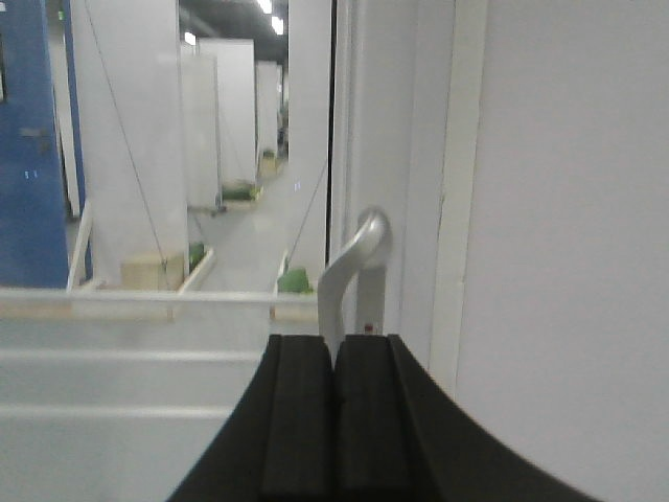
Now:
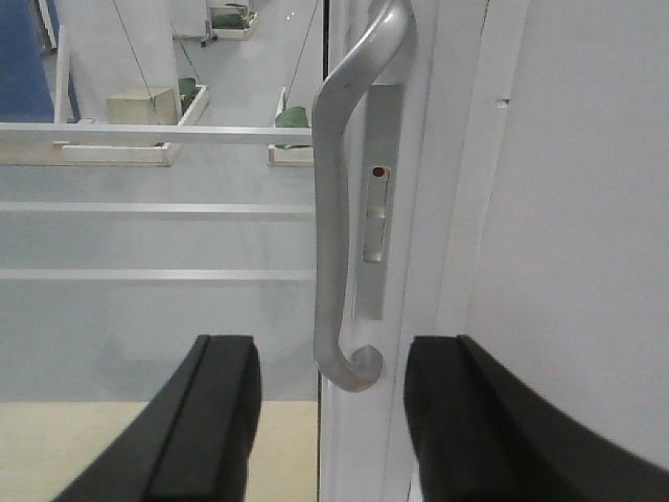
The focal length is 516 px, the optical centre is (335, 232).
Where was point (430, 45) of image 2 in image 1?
[402, 242]
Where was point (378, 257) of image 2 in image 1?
hidden
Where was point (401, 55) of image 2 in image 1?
[383, 248]
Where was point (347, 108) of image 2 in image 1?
[344, 284]
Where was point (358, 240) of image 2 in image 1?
hidden
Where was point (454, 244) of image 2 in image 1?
hidden
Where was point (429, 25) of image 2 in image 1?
[401, 229]
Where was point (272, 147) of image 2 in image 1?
[287, 308]
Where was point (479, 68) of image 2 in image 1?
[438, 257]
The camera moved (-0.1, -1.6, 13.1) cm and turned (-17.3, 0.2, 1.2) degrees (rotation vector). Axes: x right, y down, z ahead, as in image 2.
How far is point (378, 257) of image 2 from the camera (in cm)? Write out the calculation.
Same point in image 1: hidden, so can't triangulate
Estimated depth ≈ 41.6 cm
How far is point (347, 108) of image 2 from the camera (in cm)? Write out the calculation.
Same point in image 1: (344, 284)
Lens distortion: small
With the camera's turn undone = (344, 284) rotated by (17.3, -0.2, -1.2) degrees = (342, 126)
Parallax in y = 126 − 108 = 18 px
Pixels from centre = 126 − 232 = -106 px
Depth = (focal length × move down − pixels from centre × move ahead) ÷ parallax = (516 × (-1.6) − (-106) × 13.1) ÷ 18 = (-825.6 − (-1388.6)) ÷ 18 = 563 ÷ 18 = 31.3 cm
